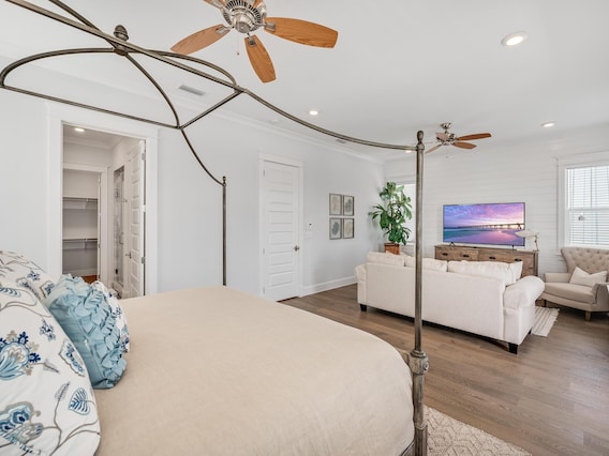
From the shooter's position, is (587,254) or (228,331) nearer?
(228,331)

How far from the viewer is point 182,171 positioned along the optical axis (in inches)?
138

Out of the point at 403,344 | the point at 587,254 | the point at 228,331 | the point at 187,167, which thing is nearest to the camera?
the point at 228,331

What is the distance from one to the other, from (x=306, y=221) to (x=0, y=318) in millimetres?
4428

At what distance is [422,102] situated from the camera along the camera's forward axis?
3.56m

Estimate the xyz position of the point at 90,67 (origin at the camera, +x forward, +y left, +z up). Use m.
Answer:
(2.76, 2.02, 1.51)

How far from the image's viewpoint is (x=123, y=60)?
2664 millimetres

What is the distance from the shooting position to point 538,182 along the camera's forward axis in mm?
4889

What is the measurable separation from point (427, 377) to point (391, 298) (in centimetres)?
140

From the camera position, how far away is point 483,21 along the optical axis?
2.10 meters

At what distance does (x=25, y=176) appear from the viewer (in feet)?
8.38

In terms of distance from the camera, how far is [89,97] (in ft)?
9.43

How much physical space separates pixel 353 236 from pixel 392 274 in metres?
2.41

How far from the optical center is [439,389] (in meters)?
2.20

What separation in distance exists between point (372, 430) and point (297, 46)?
2.66 m

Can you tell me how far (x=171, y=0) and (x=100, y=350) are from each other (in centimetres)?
216

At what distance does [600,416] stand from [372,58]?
3161mm

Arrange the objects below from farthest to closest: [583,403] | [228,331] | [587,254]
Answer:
1. [587,254]
2. [583,403]
3. [228,331]

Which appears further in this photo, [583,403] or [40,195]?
[40,195]

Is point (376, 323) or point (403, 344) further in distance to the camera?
point (376, 323)

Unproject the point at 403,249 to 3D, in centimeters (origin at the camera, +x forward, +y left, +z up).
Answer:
(666, -231, -51)

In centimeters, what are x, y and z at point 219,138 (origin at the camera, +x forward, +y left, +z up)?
(384, 112, 119)

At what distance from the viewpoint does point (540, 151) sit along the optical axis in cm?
487
